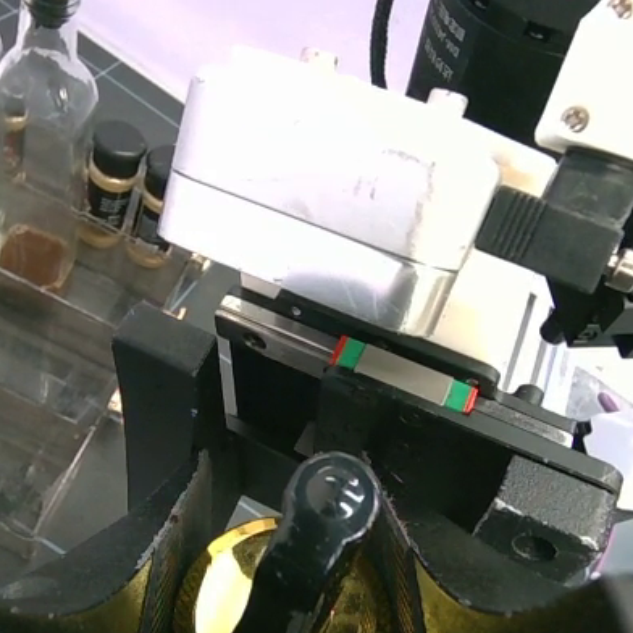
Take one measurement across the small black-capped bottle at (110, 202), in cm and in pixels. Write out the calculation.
Physical size ~ 10.5 cm
Edge pixels: (103, 246), (123, 122)
Apparent size = sqrt((123 - 103)**2 + (246 - 122)**2) = 126 px
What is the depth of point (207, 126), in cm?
8.0
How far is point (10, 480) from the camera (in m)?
0.438
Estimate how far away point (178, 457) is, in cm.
15.0
